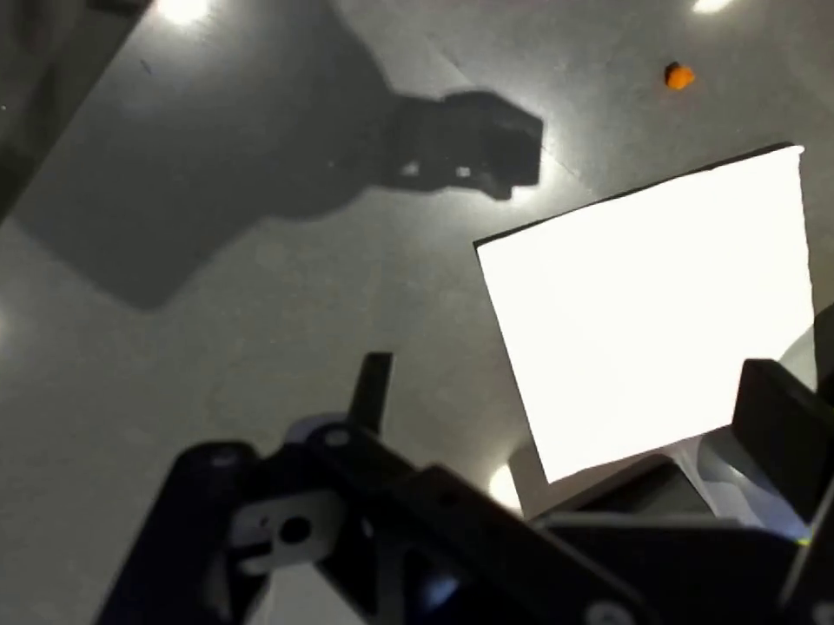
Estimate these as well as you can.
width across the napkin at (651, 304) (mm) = 161
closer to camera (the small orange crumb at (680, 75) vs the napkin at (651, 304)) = small orange crumb
